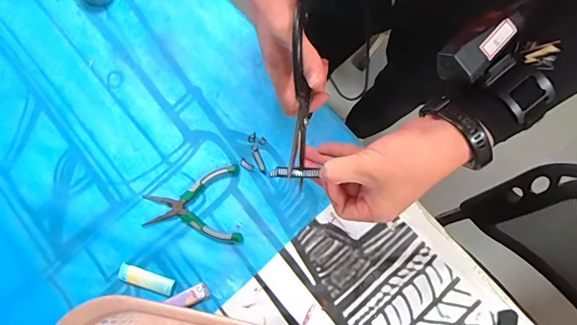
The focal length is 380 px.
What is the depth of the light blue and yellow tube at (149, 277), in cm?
55.1
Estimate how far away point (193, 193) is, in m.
0.554
